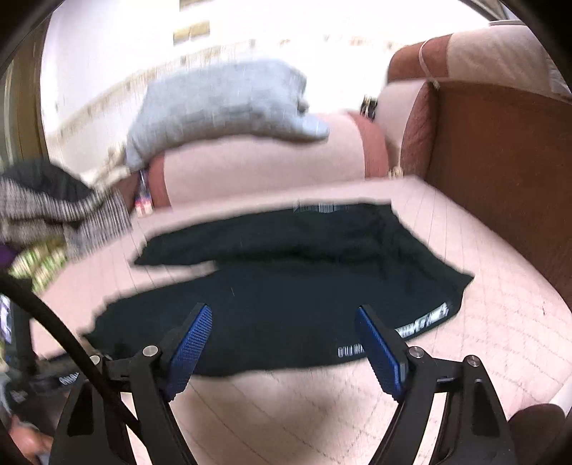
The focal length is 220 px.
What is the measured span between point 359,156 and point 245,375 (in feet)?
2.031

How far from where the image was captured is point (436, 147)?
529mm

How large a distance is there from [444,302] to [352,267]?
0.138 meters

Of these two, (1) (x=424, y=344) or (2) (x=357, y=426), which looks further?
(1) (x=424, y=344)

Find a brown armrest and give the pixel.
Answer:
(500,179)

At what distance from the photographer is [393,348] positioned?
0.072 meters

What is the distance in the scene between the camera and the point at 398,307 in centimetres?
22.5

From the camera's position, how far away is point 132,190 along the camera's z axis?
0.586 metres

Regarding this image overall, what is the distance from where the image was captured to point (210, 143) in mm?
594

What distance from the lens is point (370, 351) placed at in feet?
0.284

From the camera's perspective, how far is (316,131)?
548mm

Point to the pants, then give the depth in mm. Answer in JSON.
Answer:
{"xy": [286, 286], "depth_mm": 288}

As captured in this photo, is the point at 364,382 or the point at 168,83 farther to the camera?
the point at 168,83

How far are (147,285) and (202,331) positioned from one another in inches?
11.56

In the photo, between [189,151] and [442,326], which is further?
[189,151]

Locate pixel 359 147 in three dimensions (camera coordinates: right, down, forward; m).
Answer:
(0.229, -0.290, 0.580)

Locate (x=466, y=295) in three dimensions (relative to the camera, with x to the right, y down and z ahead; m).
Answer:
(0.256, 0.070, 0.220)

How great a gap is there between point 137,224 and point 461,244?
31.79 inches

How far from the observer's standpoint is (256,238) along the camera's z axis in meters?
0.373
